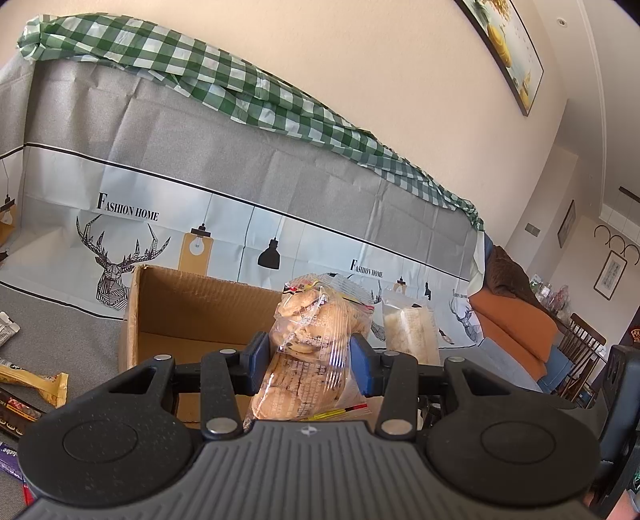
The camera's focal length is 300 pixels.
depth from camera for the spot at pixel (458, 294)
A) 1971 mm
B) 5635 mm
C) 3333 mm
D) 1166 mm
D)
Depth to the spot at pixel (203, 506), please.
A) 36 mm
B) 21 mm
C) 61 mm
A)
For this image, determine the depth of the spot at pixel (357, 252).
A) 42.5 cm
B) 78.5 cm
B)
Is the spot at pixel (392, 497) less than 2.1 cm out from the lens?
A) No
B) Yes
A)
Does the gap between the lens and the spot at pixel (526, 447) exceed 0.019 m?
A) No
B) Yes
B)
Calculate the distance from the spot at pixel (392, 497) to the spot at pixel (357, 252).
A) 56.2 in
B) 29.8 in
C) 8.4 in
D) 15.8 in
B)
